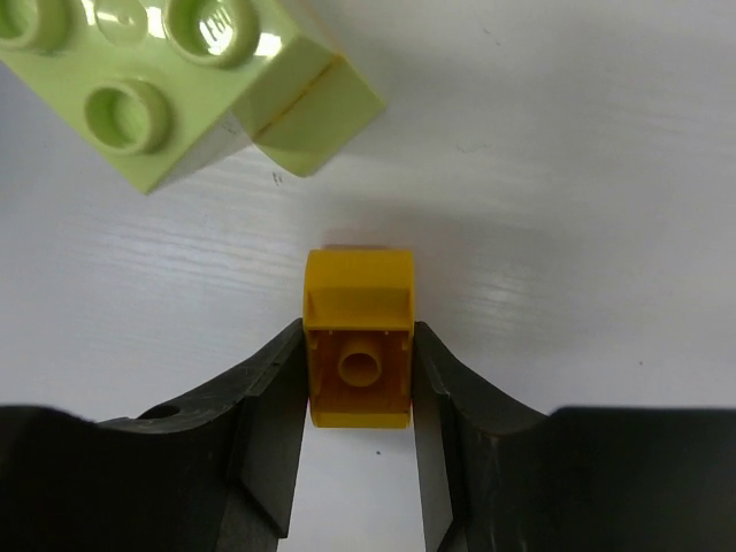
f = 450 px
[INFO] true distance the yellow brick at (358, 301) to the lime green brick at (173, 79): 0.081 m
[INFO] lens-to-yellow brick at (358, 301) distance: 0.128 m
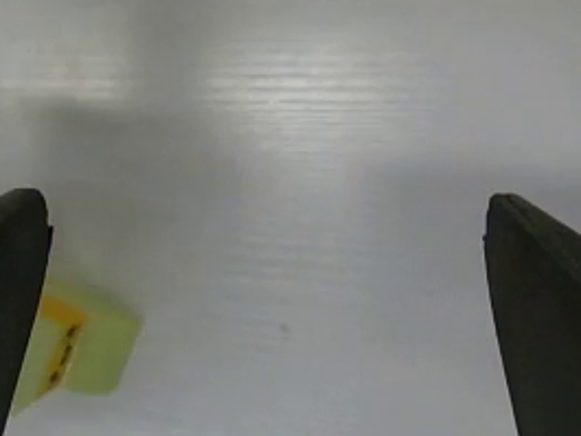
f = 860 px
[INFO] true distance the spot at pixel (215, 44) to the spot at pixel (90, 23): 0.054 m
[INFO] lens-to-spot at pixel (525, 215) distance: 0.131 m
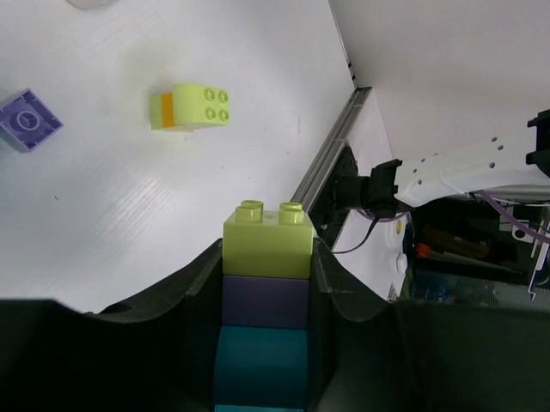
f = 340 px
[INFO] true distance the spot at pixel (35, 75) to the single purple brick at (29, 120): 0.044 m
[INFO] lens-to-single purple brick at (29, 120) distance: 0.233 m
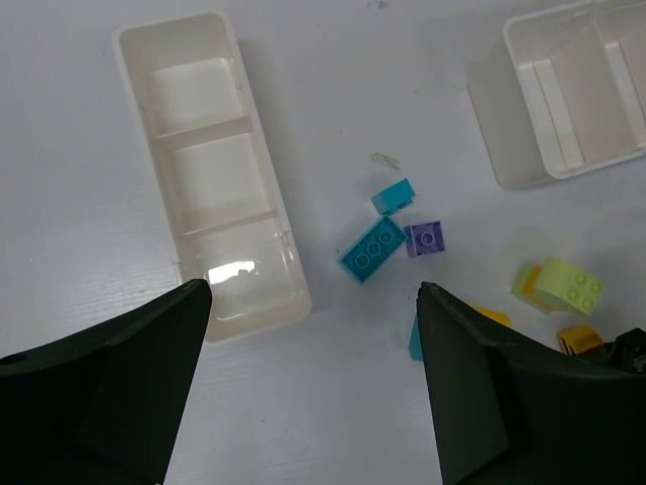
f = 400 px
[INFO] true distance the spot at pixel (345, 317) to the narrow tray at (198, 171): 0.200 m
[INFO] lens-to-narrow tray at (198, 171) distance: 0.377 m
